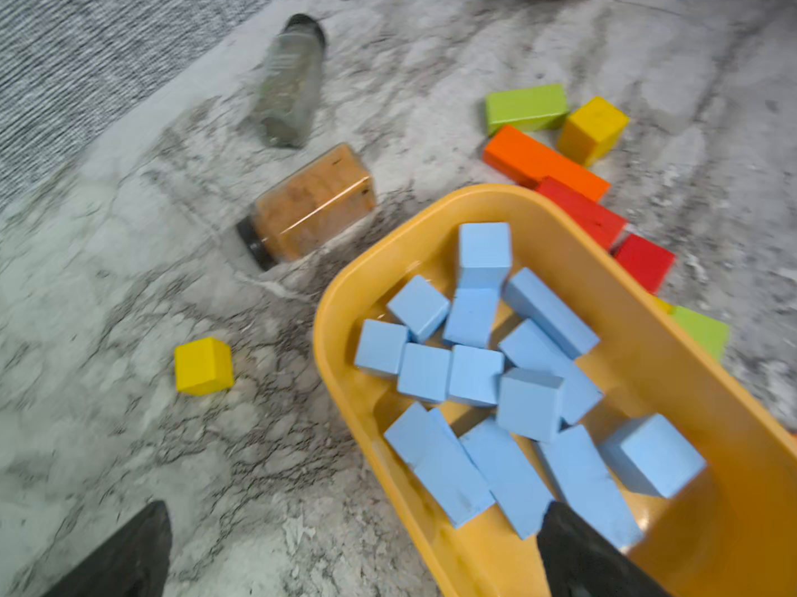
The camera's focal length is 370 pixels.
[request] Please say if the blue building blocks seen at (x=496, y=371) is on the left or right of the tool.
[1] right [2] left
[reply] 1
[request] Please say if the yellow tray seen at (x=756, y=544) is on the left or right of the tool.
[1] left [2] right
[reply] 2
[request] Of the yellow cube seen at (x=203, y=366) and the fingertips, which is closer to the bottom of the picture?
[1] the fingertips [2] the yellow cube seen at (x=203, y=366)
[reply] 1
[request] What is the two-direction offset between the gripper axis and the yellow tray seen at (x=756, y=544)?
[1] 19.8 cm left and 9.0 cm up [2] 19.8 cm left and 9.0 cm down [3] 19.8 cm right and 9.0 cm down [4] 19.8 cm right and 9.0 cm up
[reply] 3
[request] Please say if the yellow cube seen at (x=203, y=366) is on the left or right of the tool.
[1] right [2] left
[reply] 2
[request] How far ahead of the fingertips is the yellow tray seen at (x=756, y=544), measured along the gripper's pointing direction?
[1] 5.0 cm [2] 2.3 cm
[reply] 1
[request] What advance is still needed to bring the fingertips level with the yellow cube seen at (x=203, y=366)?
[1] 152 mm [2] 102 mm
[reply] 1
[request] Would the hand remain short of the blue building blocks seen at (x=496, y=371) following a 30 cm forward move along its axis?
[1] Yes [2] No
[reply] 2
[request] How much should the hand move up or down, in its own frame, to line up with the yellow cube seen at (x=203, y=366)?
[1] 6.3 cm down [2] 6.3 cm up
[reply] 1
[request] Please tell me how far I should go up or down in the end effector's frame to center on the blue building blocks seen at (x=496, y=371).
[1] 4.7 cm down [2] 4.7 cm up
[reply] 1
